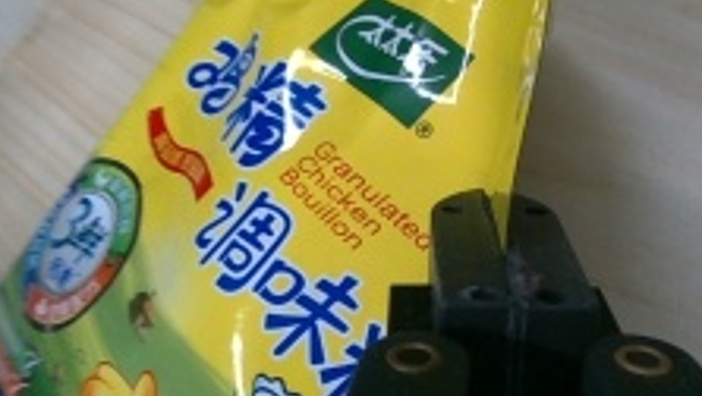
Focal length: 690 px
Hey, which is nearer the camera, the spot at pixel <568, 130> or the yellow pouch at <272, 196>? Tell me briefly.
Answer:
Should be the yellow pouch at <272, 196>.
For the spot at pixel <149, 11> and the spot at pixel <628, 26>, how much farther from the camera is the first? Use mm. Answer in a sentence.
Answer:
It's 81 mm deeper.
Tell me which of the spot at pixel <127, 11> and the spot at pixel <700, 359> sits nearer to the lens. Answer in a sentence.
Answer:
It's the spot at pixel <700, 359>.
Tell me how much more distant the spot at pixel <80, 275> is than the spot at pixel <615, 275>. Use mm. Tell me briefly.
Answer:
Just about 22 mm.
